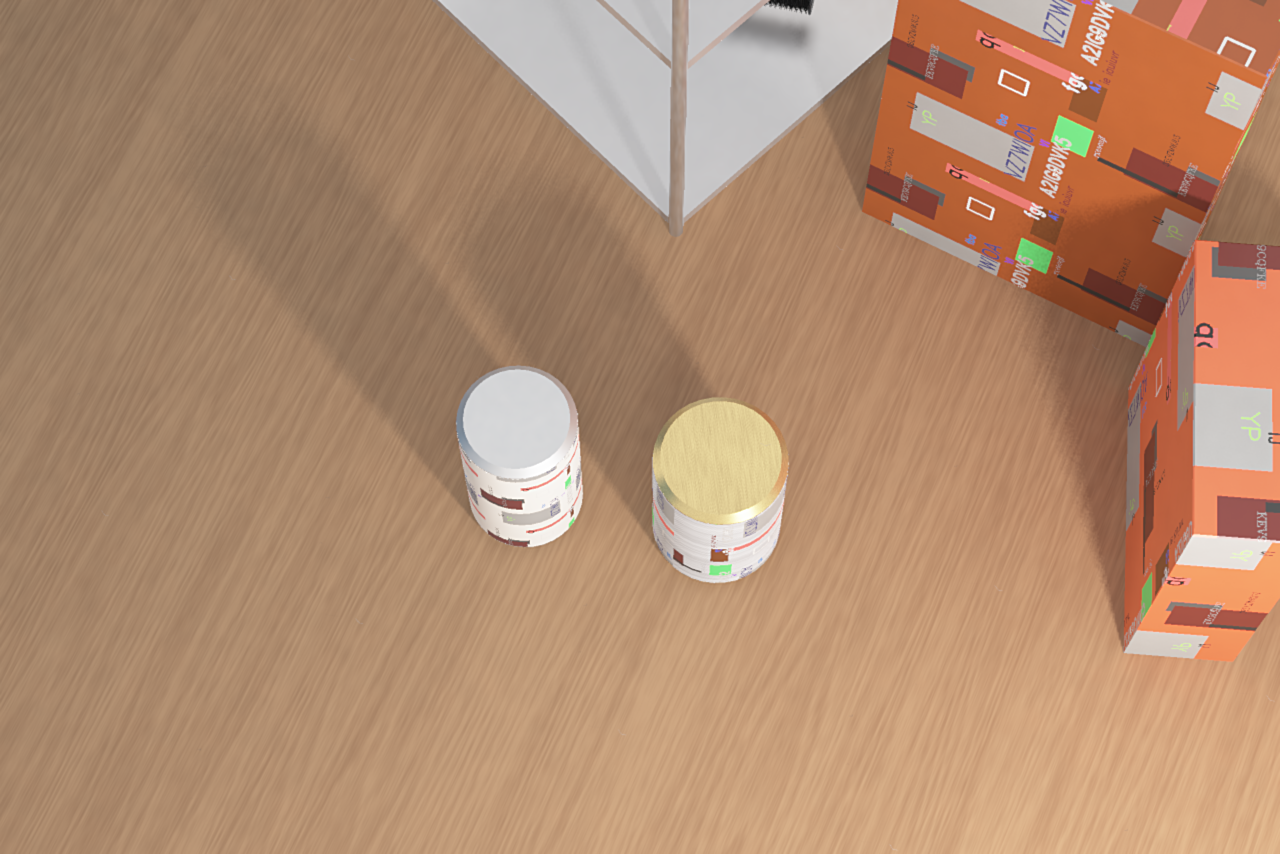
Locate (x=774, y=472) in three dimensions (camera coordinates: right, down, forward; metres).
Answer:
(0.073, 0.025, 1.420)

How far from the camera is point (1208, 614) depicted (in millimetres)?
1419

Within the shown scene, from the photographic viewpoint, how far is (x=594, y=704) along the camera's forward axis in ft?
4.878

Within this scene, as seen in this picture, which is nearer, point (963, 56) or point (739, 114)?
point (963, 56)

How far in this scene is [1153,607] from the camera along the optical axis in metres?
1.416

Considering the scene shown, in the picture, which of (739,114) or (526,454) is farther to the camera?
(739,114)

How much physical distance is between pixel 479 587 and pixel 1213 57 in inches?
20.46

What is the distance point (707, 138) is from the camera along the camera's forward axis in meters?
1.609

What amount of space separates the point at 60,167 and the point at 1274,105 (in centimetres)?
75.1

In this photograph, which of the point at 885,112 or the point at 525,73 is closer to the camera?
the point at 885,112

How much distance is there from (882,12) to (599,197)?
0.216 m

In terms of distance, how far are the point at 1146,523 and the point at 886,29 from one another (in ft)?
1.234

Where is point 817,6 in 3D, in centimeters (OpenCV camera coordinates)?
(11.1, -26.3, 164.3)

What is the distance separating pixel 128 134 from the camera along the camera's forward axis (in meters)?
1.621

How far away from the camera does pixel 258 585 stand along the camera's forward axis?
1513 mm

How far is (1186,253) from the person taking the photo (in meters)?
1.445

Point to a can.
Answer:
[718,489]

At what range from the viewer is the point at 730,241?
1593mm
